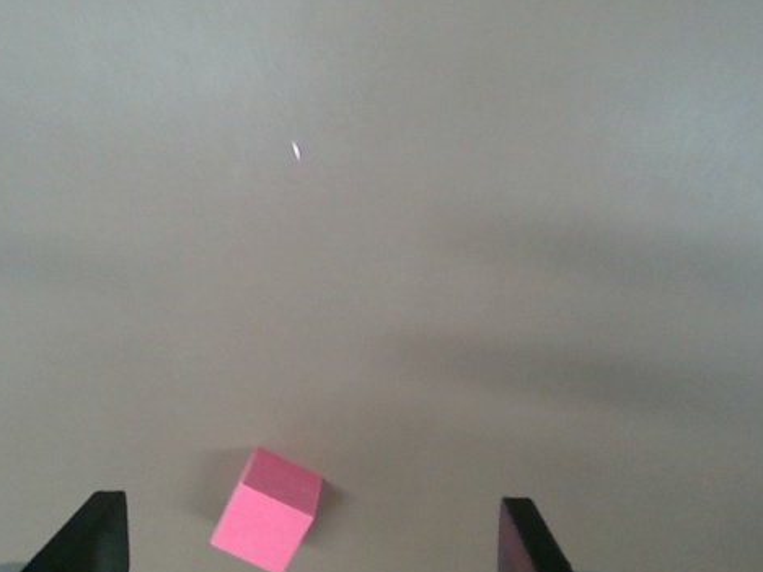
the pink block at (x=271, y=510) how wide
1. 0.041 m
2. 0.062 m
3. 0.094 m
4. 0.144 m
2. 0.062 m
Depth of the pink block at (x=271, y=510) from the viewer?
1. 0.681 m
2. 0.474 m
2. 0.474 m
